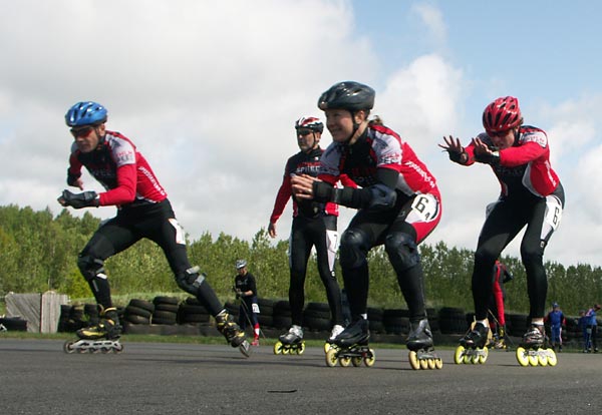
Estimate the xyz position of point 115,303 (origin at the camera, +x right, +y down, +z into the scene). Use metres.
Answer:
(-8.09, 4.19, 37.69)

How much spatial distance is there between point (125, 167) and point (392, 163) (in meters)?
3.22

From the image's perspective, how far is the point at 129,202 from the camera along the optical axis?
357 inches

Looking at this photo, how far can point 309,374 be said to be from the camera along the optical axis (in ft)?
19.3

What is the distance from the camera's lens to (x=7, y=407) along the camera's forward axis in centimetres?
370

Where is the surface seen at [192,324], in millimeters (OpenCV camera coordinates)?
(-2822, 3030, 22344)

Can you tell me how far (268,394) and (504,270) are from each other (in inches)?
531

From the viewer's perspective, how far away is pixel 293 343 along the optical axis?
33.9 feet

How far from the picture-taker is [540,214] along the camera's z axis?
8.33 meters

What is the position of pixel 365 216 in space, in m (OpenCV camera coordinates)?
(0.55, 0.07, 7.35)

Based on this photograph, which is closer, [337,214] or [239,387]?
[239,387]

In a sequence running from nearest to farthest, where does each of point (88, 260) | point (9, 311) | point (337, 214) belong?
point (88, 260), point (337, 214), point (9, 311)

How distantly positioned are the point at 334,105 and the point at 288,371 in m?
2.16

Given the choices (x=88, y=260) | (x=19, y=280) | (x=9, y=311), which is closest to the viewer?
(x=88, y=260)

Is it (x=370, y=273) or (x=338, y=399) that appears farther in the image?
(x=370, y=273)

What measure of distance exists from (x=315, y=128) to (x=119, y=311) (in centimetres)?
1360

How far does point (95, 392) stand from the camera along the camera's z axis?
4.38 metres

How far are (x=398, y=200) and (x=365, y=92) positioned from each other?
3.21 feet

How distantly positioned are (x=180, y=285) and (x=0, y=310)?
57.6 metres

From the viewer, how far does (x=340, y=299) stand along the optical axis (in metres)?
10.7

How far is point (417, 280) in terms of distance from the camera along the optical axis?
703cm

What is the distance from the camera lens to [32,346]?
11.9 metres

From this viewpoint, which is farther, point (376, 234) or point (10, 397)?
point (376, 234)
